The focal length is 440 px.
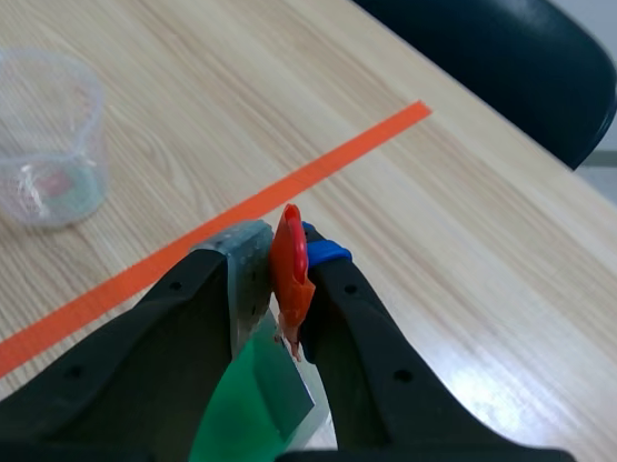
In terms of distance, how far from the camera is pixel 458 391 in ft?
0.959

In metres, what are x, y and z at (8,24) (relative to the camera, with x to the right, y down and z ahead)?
(-0.284, -0.195, 0.409)

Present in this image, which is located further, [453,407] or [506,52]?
[506,52]

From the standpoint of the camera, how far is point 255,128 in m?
0.390

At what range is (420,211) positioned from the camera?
0.368 metres

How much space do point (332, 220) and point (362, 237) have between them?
0.090ft

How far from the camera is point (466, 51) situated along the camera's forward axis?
0.485 metres

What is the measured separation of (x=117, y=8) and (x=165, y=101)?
0.145m

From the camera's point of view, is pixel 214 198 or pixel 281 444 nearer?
pixel 281 444

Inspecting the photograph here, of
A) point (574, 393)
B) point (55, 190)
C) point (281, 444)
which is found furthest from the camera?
point (574, 393)

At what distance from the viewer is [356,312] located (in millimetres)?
83

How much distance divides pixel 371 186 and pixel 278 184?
81 millimetres

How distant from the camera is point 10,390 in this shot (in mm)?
251

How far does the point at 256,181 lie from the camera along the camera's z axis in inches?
14.12

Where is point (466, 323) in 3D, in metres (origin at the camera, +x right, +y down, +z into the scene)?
(0.117, 0.069, 0.320)

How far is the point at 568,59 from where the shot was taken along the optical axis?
429mm

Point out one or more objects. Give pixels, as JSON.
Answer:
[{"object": "strip", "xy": [290, 272]}]

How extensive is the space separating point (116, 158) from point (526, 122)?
0.409 m
